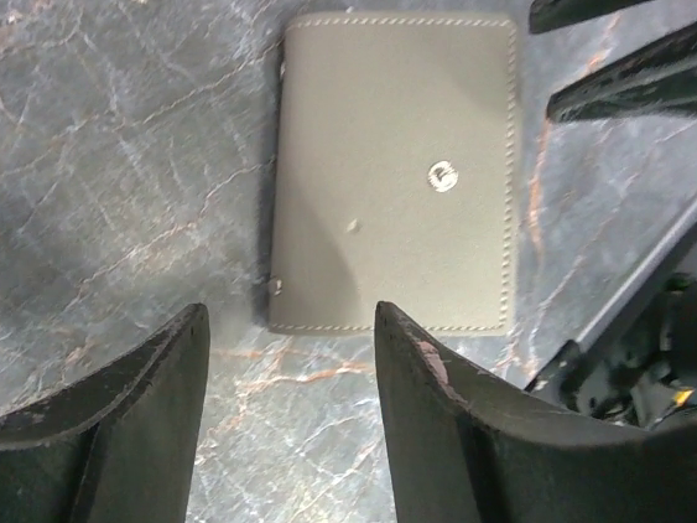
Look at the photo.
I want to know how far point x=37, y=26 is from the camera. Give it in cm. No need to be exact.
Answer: 14cm
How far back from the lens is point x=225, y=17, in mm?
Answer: 170mm
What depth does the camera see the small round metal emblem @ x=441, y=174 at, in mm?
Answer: 176mm
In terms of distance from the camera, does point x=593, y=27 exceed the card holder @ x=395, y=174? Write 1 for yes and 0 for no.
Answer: 1
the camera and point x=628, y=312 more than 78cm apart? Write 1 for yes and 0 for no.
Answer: 0
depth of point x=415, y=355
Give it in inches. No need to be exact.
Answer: 4in
